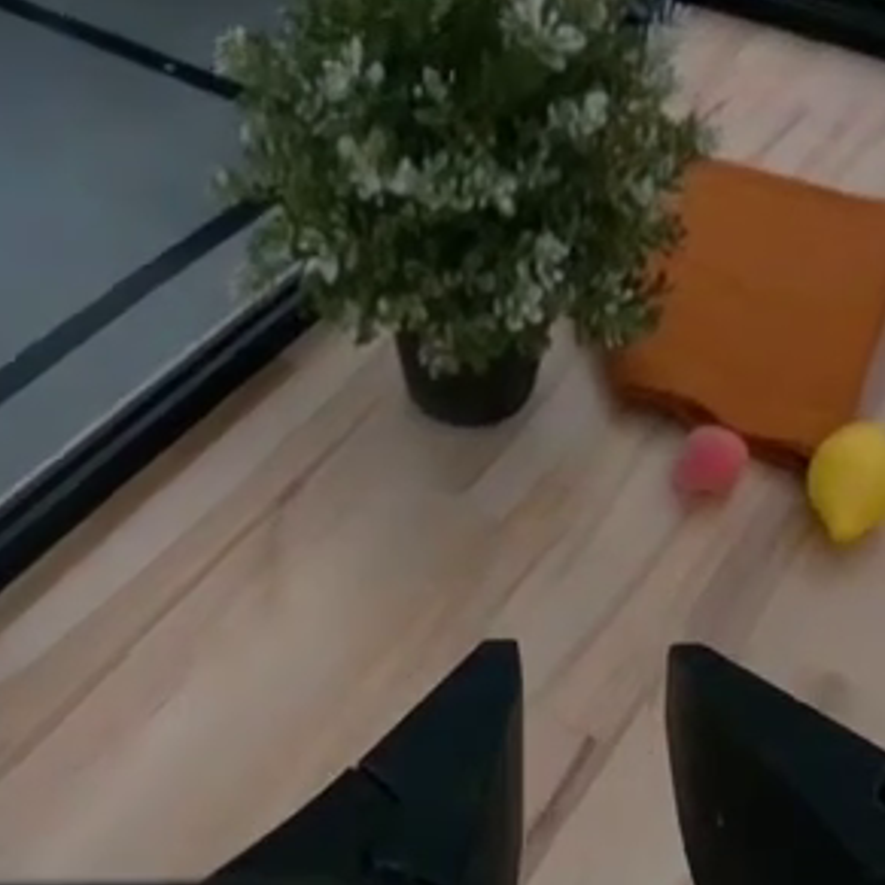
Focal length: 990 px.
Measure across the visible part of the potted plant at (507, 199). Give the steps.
Real span ~ 16.2 cm
Opposite edges: (247, 199), (673, 199)
Apparent span = 673 - 247 = 426 px
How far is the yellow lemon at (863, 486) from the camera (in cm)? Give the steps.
Real span ~ 4.5 cm
Opposite edges: (833, 432), (884, 522)
Apparent span = sqrt((884 - 833)**2 + (522 - 432)**2) = 103 px
Distance = focal length * real span / apparent span = 990 * 4.5 / 103 = 43.3 cm
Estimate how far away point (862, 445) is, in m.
0.426
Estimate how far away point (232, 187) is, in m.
0.393
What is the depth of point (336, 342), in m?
0.518
